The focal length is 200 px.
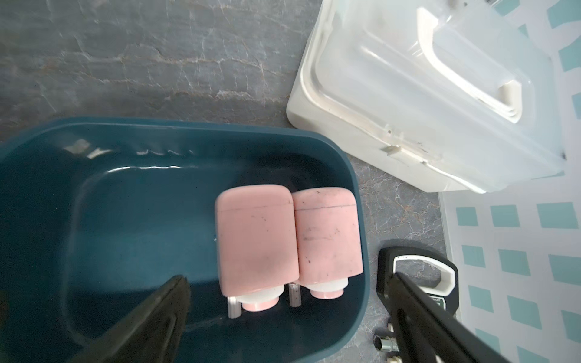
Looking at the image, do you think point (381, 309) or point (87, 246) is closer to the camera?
point (87, 246)

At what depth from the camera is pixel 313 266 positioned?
0.14 metres

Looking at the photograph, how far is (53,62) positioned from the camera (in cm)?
17.8

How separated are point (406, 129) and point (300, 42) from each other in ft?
0.59

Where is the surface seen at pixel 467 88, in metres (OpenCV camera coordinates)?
(0.145, -0.066, 0.163)

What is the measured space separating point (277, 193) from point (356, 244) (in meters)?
0.07

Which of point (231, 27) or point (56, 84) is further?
point (231, 27)

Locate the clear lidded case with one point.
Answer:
[425, 94]

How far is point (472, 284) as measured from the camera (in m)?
0.34

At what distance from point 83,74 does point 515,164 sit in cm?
41.2

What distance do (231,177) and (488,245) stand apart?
1.327 feet

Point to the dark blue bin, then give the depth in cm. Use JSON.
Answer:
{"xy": [94, 141], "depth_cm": 14.1}

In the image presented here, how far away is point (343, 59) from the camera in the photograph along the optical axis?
150 millimetres

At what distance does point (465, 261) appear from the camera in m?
0.35

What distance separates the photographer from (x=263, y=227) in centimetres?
13.6

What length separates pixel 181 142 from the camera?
163mm

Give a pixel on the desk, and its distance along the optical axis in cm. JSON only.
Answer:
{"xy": [156, 62], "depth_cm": 20.8}

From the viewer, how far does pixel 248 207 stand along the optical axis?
0.14m

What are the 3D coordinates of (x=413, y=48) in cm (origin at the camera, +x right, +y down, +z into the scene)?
(9.4, -8.7, 14.8)
